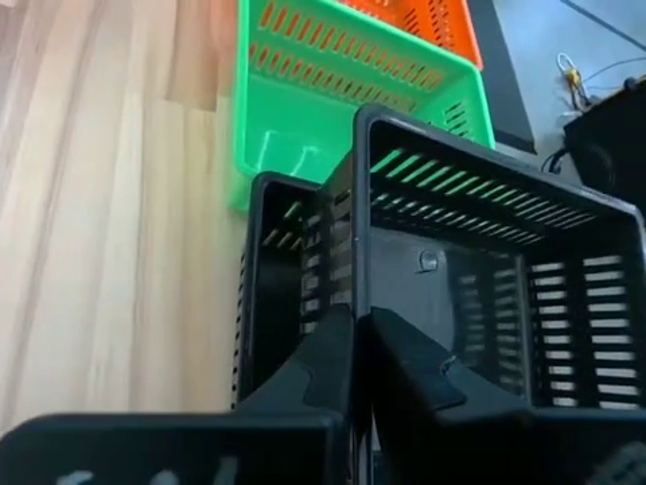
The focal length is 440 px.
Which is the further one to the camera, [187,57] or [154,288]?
[187,57]

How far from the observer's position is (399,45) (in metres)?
0.249

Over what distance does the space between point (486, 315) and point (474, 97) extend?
0.135 metres

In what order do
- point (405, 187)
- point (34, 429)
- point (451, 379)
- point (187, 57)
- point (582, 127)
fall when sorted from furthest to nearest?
1. point (582, 127)
2. point (187, 57)
3. point (405, 187)
4. point (451, 379)
5. point (34, 429)

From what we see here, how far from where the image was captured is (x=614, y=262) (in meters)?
0.187

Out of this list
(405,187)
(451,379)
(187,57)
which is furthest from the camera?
(187,57)

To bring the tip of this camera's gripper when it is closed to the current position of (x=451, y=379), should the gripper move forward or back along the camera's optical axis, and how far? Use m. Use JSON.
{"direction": "back", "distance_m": 0.041}

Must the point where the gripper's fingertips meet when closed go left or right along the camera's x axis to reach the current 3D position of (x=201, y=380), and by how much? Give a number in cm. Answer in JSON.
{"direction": "left", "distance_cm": 6.2}

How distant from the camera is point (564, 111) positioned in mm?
2217

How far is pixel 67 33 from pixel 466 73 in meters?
0.218

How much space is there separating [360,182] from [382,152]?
0.098 ft

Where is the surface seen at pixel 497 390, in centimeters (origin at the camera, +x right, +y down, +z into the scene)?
(2.7, 2.3, 6.6)

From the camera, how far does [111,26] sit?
22.4 cm

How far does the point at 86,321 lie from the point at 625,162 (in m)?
2.139

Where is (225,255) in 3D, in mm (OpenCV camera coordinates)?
(-47, 6, 210)

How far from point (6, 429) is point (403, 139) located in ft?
0.543

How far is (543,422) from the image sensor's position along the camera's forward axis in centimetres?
3.8

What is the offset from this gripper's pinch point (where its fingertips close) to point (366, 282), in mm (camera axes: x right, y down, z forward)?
(0, -10, -4)

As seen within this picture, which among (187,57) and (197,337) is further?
(187,57)

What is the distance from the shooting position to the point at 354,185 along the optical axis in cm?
11.3

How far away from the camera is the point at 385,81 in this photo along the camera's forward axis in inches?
10.64

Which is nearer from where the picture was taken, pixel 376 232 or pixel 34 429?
pixel 34 429

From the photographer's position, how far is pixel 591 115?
189.2 centimetres

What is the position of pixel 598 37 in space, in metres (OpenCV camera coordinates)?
(1.770, -1.319, 2.797)

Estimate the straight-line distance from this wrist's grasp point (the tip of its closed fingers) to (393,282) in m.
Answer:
0.072

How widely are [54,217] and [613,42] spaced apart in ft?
11.976

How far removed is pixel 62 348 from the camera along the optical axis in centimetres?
16.9
